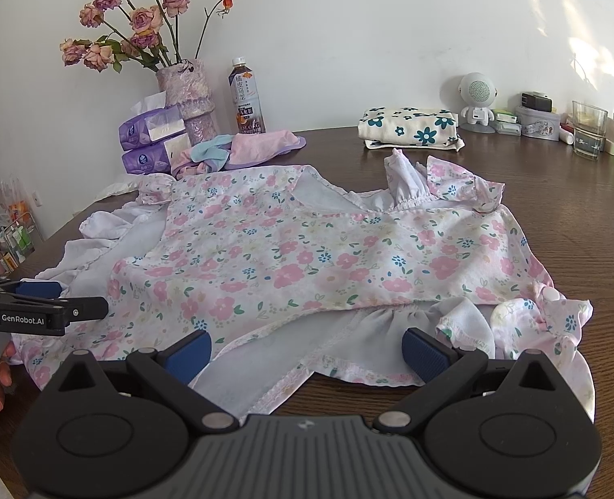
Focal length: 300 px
Q1. Report the depth value at point (413,291).
A) 0.18 m B) 0.10 m C) 0.32 m D) 0.06 m
A1. A)

Q2. How far does the camera sit from the flower vase located at (185,94)?
A) 0.43 m B) 0.61 m
A2. B)

Q3. At what distance from the camera does the pink floral dress located at (307,256) appear?
A) 0.49 m B) 0.12 m C) 1.00 m D) 0.24 m
A3. D)

Q4. Looking at this photo, what's the depth of the folded flowered cloth located at (409,126)?
A) 0.44 m B) 0.96 m
A4. A)

Q5. Range to the ruffled hem located at (388,325)?
A) 0.10 m B) 0.27 m C) 0.16 m D) 0.06 m
A5. C)

Q6. Depth to point (381,36), please.
A) 1.57 m B) 0.54 m C) 2.67 m D) 0.92 m
A6. B)

Q7. Work out how far point (522,214) is from the camera's viewpoint.
A) 0.25 m B) 0.14 m
A7. A)

